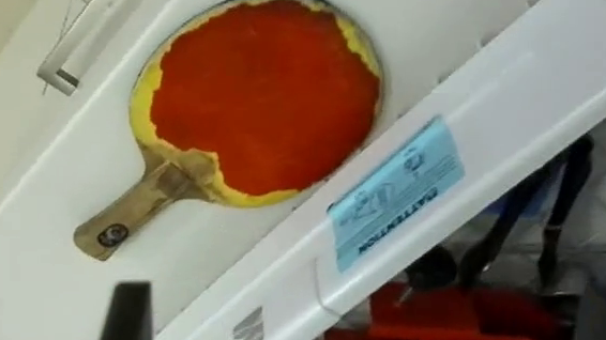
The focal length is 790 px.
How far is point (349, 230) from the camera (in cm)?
52.0
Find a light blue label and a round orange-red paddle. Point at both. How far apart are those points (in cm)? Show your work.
Light blue label: at (395, 195), depth ≈ 49.6 cm
Round orange-red paddle: at (269, 98), depth ≈ 51.8 cm
Difference across the image ≈ 10.1 cm
Depth difference = 51.8 − 49.6 = 2.2 cm
Total distance = √(difference across the image² + depth difference²) = √(10.1² + 2.2²) = 10.3 cm
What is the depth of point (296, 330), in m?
0.524
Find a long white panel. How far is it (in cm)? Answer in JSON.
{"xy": [534, 72], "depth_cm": 44.3}
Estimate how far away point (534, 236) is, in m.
0.622
